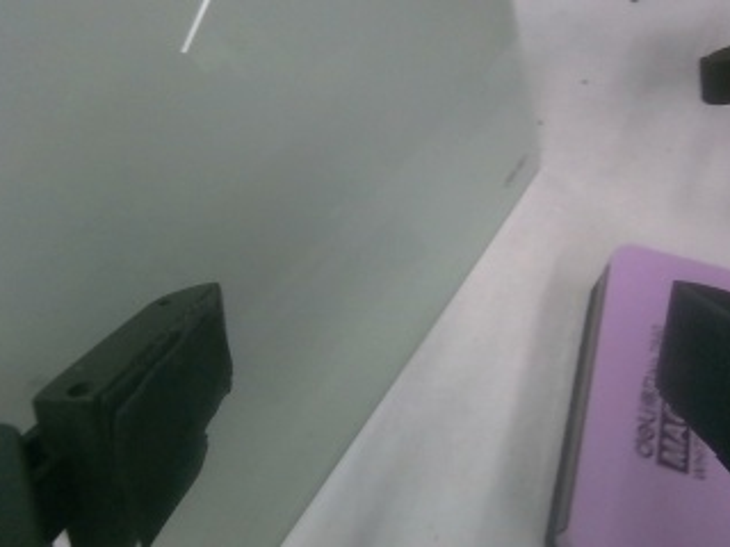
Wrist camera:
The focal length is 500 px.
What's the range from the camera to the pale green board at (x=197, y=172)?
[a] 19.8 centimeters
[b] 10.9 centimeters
b

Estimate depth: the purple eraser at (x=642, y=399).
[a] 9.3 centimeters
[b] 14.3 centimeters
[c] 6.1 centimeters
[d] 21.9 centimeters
b

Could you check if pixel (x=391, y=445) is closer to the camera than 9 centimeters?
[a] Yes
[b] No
b

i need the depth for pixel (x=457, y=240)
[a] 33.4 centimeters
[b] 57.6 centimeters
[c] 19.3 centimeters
c

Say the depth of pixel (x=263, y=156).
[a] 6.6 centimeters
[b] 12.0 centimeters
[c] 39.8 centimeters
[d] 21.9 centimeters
b

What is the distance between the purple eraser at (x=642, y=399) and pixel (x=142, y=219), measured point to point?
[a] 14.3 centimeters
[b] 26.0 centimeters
a

